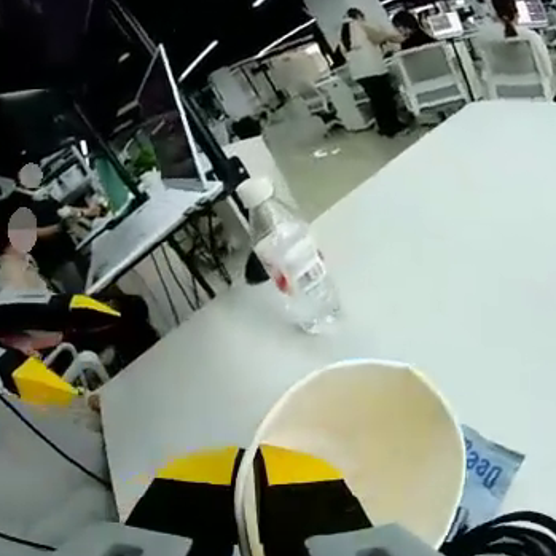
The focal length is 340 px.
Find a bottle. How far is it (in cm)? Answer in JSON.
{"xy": [285, 250], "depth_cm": 30.4}
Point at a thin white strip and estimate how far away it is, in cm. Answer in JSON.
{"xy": [212, 45], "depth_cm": 431.4}
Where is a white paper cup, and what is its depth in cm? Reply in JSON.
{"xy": [371, 418], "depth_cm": 10.6}
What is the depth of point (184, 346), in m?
0.483
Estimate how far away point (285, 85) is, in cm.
439.1
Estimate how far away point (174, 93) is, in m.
0.423
